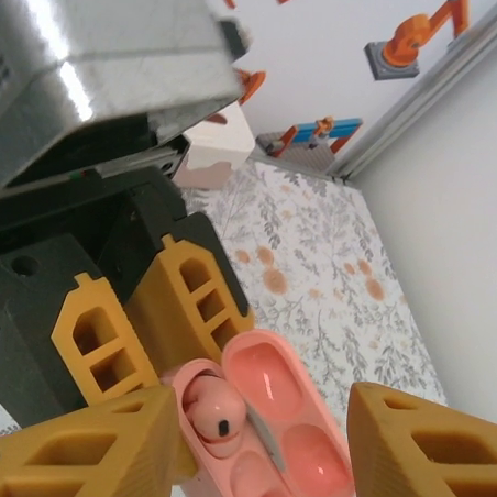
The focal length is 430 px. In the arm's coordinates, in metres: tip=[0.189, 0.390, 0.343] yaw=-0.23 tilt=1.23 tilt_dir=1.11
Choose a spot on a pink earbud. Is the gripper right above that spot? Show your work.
Pink earbud: pixel (213, 406)
Spot straight below the gripper: (187, 450)
Offset right in the picture ≈ 0.005 m
Offset up in the picture ≈ 0.011 m
Picture right, in the arm's axes = (cos(yaw), sin(yaw)) = (cos(-0.23), sin(-0.23)) = (0.974, -0.228)
Picture up, in the arm's axes = (-sin(yaw), cos(yaw)) = (0.228, 0.974)
Move = offset right * picture right + offset up * picture up = 0.005 * (0.974, -0.228) + 0.011 * (0.228, 0.974) = (0.007, 0.010) m
Goal = tip + move = (0.189, 0.390) + (0.007, 0.010) = (0.196, 0.400) m
Distance to move = sqrt(0.007^2 + 0.010^2) = 0.012 m
Lined up (within 0.02 m)? 0.012 < 0.02, so yes
